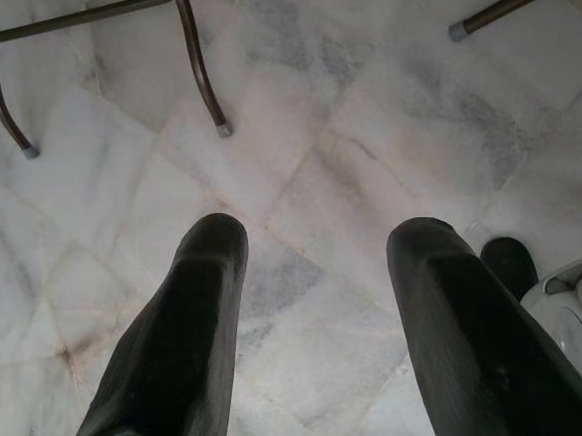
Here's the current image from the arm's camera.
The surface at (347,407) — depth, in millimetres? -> I'd say 650 mm.
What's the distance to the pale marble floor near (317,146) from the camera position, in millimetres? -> Roughly 669 mm from the viewpoint.
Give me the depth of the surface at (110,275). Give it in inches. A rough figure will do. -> Roughly 31 in from the viewpoint.
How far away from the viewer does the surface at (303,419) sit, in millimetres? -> It's roughly 673 mm from the lens.
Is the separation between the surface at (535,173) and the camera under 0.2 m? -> No
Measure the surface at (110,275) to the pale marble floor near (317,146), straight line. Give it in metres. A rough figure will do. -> I'd say 0.48 m.
